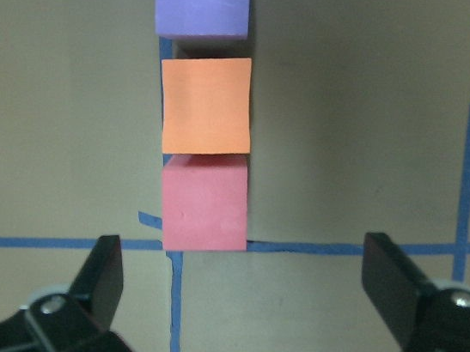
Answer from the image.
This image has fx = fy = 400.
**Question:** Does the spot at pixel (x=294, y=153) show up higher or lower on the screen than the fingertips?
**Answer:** higher

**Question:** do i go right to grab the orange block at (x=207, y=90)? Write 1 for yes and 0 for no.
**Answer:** 0

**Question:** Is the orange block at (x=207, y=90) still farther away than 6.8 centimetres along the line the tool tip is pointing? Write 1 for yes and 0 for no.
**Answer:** 1

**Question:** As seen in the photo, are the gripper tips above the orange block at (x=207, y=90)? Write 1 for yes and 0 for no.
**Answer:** 0

